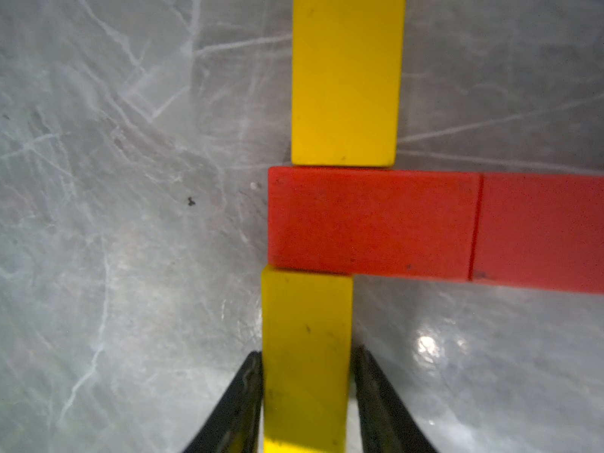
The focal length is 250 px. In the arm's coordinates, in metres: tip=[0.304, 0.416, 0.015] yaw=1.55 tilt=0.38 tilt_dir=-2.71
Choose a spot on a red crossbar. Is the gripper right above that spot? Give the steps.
Red crossbar: at (370, 221)
Where the gripper would land: (299, 367)
Error right in the picture: about 0.023 m
Error up in the picture: about 0.053 m
Picture right, in the arm's axes = (cos(yaw), sin(yaw)) = (cos(1.55), sin(1.55)) = (0.021, 1.000)
Picture up, in the arm's axes = (-sin(yaw), cos(yaw)) = (-1.000, 0.021)
Move = error right * picture right + error up * picture up = 0.023 * (0.021, 1.000) + 0.053 * (-1.000, 0.021) = (-0.053, 0.024) m
Target = tip + move = (0.304, 0.416) + (-0.053, 0.024) = (0.251, 0.440) m
Distance to move = sqrt((-0.053)^2 + 0.024^2) = 0.058 m
Lined up (within 0.02 m)? 0.058 >= 0.02, so no
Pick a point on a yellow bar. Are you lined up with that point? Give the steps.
Yellow bar: at (306, 310)
Where the gripper would land: (299, 367)
Error right in the picture: about 0.004 m
Error up in the picture: about 0.026 m
Picture right, in the arm's axes = (cos(yaw), sin(yaw)) = (cos(1.55), sin(1.55)) = (0.021, 1.000)
Picture up, in the arm's axes = (-sin(yaw), cos(yaw)) = (-1.000, 0.021)
Move = error right * picture right + error up * picture up = 0.004 * (0.021, 1.000) + 0.026 * (-1.000, 0.021) = (-0.026, 0.005) m
Target = tip + move = (0.304, 0.416) + (-0.026, 0.005) = (0.278, 0.421) m
Distance to move = sqrt((-0.026)^2 + 0.005^2) = 0.026 m
Lined up (within 0.02 m)? 0.026 >= 0.02, so no
